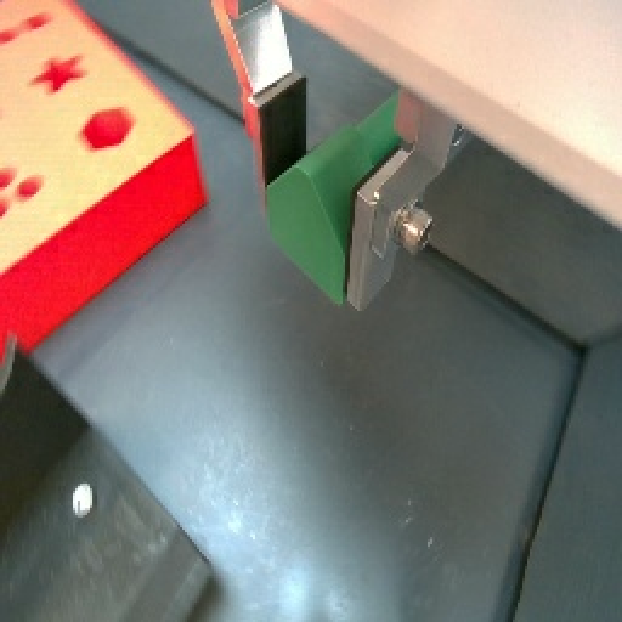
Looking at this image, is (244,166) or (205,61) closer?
(244,166)

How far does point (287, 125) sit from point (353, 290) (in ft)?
0.163

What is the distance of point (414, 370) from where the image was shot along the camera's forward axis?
235mm

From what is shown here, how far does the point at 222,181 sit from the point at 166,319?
0.102 meters

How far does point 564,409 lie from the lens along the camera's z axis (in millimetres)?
225

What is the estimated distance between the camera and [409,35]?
7.1 centimetres

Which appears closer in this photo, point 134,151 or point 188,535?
point 188,535

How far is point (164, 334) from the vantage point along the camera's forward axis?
0.805 ft

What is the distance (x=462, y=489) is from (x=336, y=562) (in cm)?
7.5

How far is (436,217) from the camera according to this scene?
263 mm

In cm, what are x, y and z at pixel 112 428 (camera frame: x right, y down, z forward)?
(-11.1, 5.1, 21.9)

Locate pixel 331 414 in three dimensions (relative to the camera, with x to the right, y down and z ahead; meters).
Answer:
(0.016, 0.046, 0.224)

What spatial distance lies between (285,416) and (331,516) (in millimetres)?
49

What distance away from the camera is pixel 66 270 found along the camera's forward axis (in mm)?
233

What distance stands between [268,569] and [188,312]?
5.13 inches

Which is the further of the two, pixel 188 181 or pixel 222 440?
pixel 188 181

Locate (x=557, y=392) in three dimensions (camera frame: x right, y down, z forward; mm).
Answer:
(155, 37, 229)

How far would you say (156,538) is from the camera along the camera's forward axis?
0.189m

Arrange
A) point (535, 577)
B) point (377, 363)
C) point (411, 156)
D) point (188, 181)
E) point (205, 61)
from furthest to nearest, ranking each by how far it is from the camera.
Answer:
point (205, 61), point (188, 181), point (377, 363), point (535, 577), point (411, 156)

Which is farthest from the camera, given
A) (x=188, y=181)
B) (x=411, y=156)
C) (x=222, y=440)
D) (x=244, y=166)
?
(x=244, y=166)

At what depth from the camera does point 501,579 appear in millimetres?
188

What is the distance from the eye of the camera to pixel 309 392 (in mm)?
229

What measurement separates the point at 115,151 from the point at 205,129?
103mm
